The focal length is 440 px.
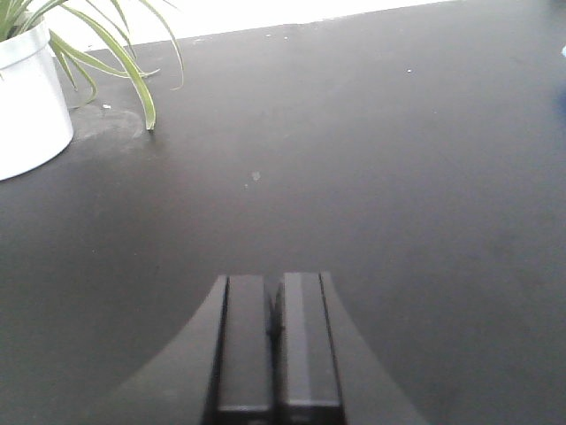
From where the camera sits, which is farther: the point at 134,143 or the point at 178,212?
the point at 134,143

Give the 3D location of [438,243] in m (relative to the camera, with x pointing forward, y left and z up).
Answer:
(0.302, -0.112, -0.034)

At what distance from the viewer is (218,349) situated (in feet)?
0.291

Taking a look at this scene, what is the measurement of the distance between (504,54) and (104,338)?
54.3 cm

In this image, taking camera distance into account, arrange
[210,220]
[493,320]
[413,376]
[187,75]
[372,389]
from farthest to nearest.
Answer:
[187,75], [210,220], [493,320], [413,376], [372,389]

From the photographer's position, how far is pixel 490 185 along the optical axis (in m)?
0.345

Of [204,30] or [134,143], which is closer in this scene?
[134,143]

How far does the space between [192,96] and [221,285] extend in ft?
1.597

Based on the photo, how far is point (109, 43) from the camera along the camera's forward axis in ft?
1.673

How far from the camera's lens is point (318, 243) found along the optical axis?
31.6 cm

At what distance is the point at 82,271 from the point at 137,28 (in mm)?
611

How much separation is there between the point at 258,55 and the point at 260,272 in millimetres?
454

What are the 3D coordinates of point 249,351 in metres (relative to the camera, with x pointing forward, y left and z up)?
(0.091, 0.005, -0.033)

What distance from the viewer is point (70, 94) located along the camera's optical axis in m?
0.614

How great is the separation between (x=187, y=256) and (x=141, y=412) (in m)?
0.260

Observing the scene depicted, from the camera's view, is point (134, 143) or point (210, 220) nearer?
point (210, 220)

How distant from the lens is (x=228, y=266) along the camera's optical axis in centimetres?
30.9

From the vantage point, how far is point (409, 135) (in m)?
0.420

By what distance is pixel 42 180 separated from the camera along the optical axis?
1.438 ft

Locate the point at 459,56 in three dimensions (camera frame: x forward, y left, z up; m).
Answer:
(0.561, -0.235, 0.175)

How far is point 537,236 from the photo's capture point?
11.61 inches

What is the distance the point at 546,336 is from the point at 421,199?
0.131 meters

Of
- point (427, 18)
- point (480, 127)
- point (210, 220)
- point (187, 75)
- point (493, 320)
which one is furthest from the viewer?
point (427, 18)
